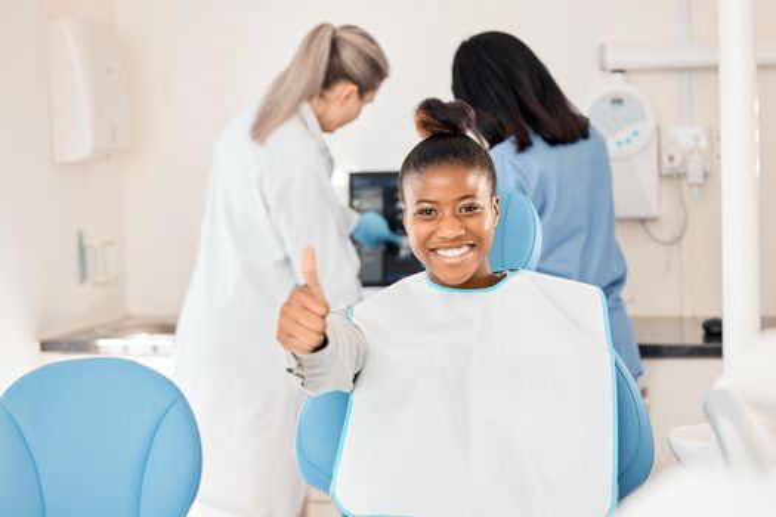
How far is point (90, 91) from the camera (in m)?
3.30
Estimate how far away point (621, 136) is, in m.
3.41
